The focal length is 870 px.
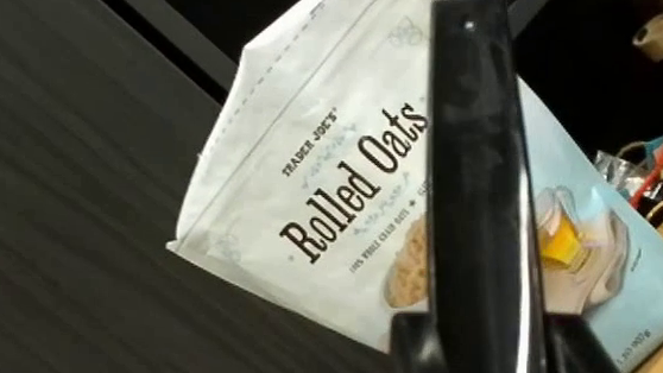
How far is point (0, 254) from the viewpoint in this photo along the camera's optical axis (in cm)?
82.6

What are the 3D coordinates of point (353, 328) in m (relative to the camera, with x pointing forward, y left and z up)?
(0.503, -0.013, -0.083)

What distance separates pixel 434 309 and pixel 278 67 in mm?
303

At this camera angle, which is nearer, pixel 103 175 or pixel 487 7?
pixel 487 7

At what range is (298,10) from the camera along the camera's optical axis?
1.487 ft

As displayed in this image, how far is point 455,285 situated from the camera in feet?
0.54

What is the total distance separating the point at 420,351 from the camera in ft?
0.48

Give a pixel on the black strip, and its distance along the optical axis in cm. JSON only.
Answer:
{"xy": [480, 147], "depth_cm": 18.0}

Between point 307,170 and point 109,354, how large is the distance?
1.509 ft

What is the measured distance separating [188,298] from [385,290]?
15.81 inches

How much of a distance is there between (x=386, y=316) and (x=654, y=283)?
15.9cm

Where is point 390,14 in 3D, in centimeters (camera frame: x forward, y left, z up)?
(46.8, -3.1, 8.9)

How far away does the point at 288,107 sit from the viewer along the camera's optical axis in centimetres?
45.4

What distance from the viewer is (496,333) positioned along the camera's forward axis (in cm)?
15.6

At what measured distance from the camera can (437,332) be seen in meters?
0.15

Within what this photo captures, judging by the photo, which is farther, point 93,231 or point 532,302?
point 93,231

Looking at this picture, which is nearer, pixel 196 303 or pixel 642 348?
pixel 642 348

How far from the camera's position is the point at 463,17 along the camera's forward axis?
7.96 inches
